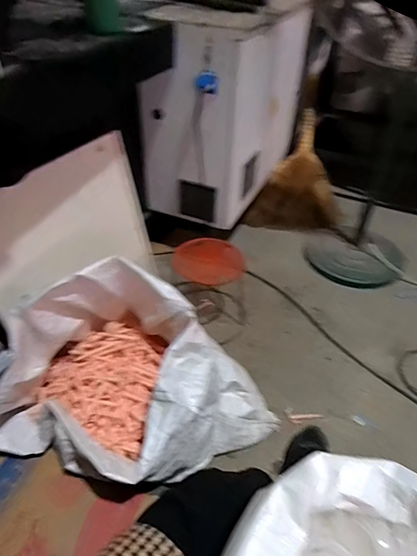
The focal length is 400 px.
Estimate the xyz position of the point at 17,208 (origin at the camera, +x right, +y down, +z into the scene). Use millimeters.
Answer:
(-456, -165, 950)

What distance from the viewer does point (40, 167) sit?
3.107ft

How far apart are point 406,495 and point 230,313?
94.8 cm

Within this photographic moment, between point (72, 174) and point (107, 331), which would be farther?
point (72, 174)

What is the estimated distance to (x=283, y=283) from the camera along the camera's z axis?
5.110ft

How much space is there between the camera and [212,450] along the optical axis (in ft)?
3.272

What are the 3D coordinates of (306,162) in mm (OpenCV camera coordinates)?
(433, -512, 1764)

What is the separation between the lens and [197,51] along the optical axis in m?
1.120

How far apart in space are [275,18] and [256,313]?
96.3 cm

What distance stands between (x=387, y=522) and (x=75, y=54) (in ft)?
3.409

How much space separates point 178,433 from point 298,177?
1367 millimetres

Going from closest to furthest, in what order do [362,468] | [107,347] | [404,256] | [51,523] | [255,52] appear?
[362,468] → [51,523] → [107,347] → [255,52] → [404,256]

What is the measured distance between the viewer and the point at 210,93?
1172mm

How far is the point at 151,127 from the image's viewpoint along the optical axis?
53.91 inches

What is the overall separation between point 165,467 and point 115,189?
815 millimetres

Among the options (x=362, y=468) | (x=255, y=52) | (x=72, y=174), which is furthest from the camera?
(x=255, y=52)

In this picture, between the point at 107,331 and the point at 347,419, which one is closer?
the point at 107,331

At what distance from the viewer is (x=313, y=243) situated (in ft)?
5.485

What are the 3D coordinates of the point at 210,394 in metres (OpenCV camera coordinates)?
(0.004, 0.246, 0.837)

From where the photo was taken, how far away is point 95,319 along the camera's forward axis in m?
0.950

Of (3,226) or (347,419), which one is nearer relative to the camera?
(3,226)

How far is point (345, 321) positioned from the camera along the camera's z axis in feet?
4.684

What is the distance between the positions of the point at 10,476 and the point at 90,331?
13.40 inches
